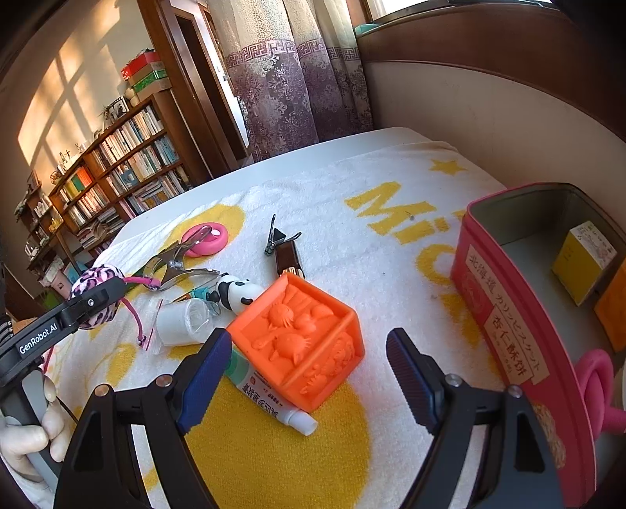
I need to know which is nearer the camera, the surface at (396, 319) or the embossed orange rubber cube located at (301, 345).
=> The embossed orange rubber cube located at (301, 345).
Give an estimate of the distance between the embossed orange rubber cube located at (301, 345) and the surface at (396, 319). (in cm)
=> 7.8 centimeters.
Please compare the surface at (416, 392) and the surface at (213, 183) and say which is nearer to the camera.
=> The surface at (416, 392).
What's the distance to the surface at (242, 160) from the camera position in cm?
=> 250.8 centimeters.
